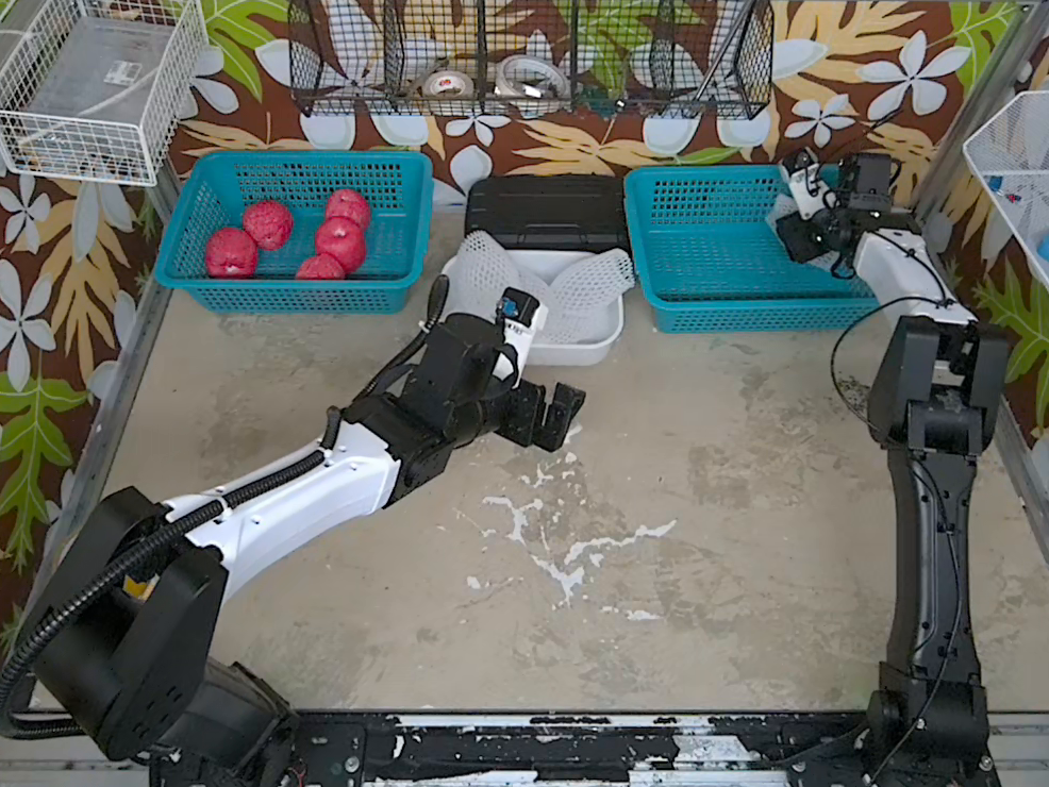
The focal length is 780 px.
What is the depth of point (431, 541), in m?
0.904
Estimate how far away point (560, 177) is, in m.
1.220
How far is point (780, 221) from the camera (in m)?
1.075
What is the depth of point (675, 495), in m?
0.932
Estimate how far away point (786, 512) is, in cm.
92.9
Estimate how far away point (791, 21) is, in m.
1.016
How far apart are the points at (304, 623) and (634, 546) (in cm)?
37.7
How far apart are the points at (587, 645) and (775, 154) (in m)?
0.759
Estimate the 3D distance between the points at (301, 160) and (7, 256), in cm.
41.9
